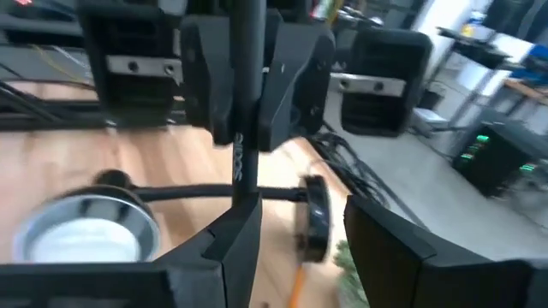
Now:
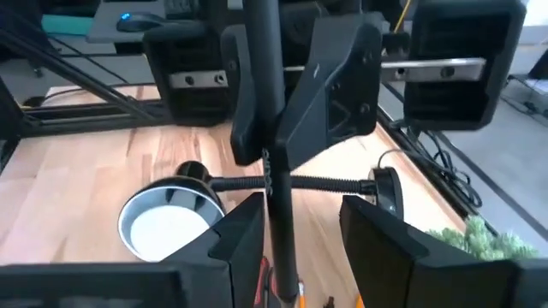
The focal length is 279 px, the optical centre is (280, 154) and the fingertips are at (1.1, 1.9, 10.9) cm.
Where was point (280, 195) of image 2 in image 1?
[246, 182]
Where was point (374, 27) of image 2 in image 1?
[329, 39]
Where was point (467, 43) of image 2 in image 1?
[393, 65]
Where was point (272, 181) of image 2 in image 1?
[242, 166]
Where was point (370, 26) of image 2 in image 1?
[326, 37]
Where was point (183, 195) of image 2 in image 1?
[103, 206]
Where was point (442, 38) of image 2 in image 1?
[375, 59]
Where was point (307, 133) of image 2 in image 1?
[281, 120]
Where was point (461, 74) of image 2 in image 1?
[388, 90]
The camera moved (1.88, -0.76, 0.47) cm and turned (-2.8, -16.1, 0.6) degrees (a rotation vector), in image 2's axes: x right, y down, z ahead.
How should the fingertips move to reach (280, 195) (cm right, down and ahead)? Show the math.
Match in image 1: (246, 182)
Lens distortion: small
Corrected for the turn = (246, 182) rotated by (2.8, 16.1, -0.6) degrees = (325, 168)
Shift in x = 325 - 280 = 45 px
Pixels from centre = 325 - 280 = 45 px
Depth = (focal length * move right - pixels from centre * move ahead) / shift = (279 * 1.88 - 45 * 0.47) / 45 = (524.52 - 21.15) / 45 = 503.37 / 45 = 11.2 cm
Right of the camera = (x - centre x) * depth / focal length = (280 - 280) * 11.2 / 279 = 0.0 cm
Down from the camera = (y - centre y) * depth / focal length = (195 - 154) * 11.2 / 279 = 1.6 cm
From the fingertips = (right, down, depth) - fingertips = (0.0, 1.6, 11.2) - (1.1, 1.9, 10.9) = (-1.1, -0.3, 0.3) cm
Between the fingers? yes
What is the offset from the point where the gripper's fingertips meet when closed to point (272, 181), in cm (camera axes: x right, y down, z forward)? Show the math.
Match in image 1: (242, 166)
Lens distortion: small
Corrected for the turn = (242, 166) rotated by (2.8, 16.1, -0.6) degrees = (321, 152)
Shift in x = 321 - 272 = 49 px
Pixels from centre = 321 - 280 = 41 px
Depth = (focal length * move right - pixels from centre * move ahead) / shift = (279 * 1.88 - 41 * 0.47) / 49 = (524.52 - 19.27) / 49 = 505.25 / 49 = 10.3 cm
Right of the camera = (x - centre x) * depth / focal length = (272 - 280) * 10.3 / 279 = -0.3 cm
Down from the camera = (y - centre y) * depth / focal length = (181 - 154) * 10.3 / 279 = 1.0 cm
From the fingertips = (right, down, depth) - fingertips = (-0.3, 1.0, 10.3) - (1.1, 1.9, 10.9) = (-1.4, -0.9, -0.6) cm
Between the fingers? maybe
